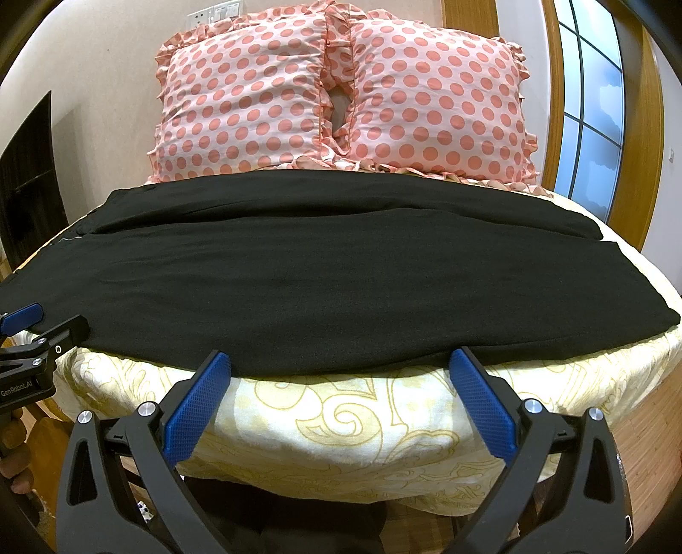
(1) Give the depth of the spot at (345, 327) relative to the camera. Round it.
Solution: 5 inches
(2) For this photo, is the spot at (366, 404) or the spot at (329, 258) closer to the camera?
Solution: The spot at (366, 404)
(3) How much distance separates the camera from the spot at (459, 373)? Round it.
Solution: 4 inches
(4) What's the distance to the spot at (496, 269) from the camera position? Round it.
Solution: 6 inches
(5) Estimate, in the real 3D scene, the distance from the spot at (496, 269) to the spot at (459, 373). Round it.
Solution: 4 inches
